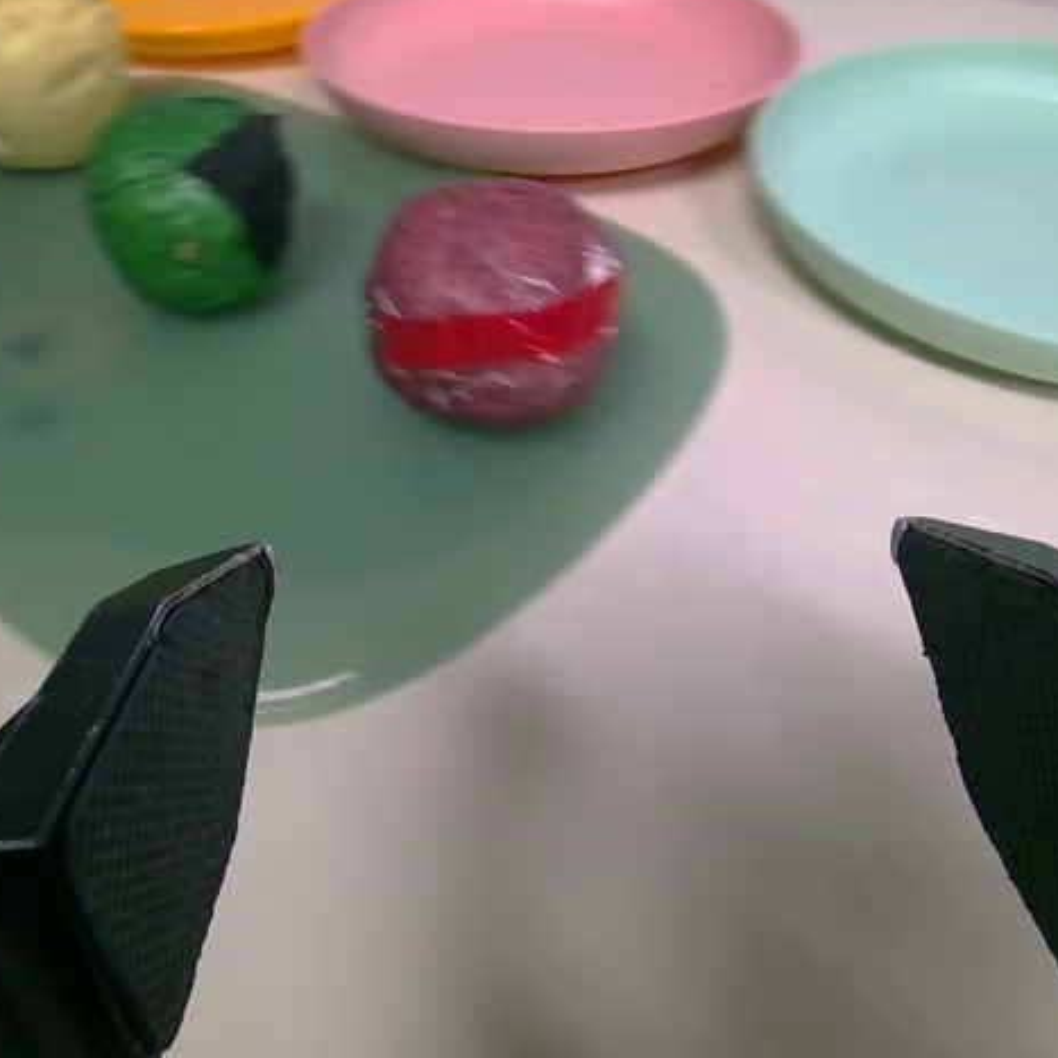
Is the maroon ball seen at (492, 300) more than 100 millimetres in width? no
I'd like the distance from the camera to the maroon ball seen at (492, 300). roughly 191 millimetres
